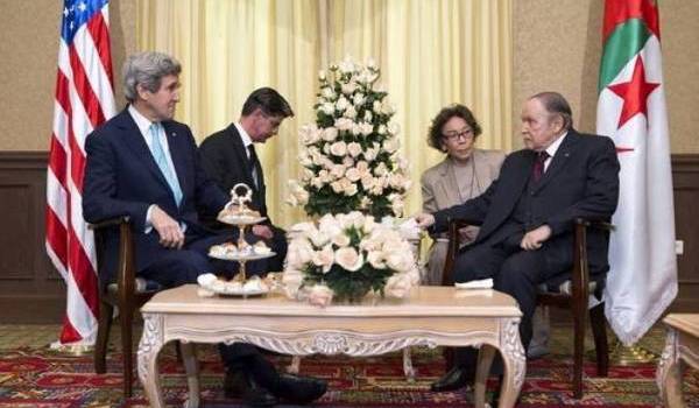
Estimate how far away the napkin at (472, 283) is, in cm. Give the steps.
Endpoints: (454, 285), (493, 283)
True size: about 14.9 cm
Size in pixels = sqrt((493 - 454)^2 + (285 - 283)^2) = 39 px
Focal length: about 800 px
Distance from the camera = focal length * true size / size in pixels = 800 * 14.9 / 39 = 305.6 cm
